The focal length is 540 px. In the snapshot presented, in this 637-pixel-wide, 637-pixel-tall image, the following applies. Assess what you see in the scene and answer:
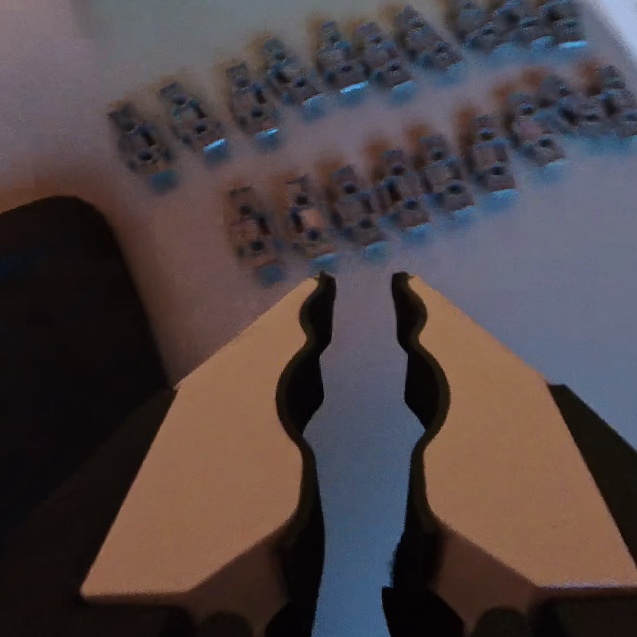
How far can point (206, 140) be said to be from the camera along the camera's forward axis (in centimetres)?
22.7

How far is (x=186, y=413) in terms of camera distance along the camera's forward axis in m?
0.092

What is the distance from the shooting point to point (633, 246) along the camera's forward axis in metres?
0.200

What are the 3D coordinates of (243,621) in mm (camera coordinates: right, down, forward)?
(-8, 34, 60)

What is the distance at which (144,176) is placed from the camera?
22.8cm

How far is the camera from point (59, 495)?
0.079 m

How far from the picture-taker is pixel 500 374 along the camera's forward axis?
9.5 cm

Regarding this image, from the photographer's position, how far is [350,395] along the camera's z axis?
194mm

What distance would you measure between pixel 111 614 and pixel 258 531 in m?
0.018

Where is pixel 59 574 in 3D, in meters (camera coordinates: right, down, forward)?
(-0.031, 0.031, 0.069)

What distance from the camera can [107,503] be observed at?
0.077 m

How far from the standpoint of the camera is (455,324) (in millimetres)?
110

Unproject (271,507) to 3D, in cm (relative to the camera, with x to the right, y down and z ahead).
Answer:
(-0.6, 2.6, 7.4)
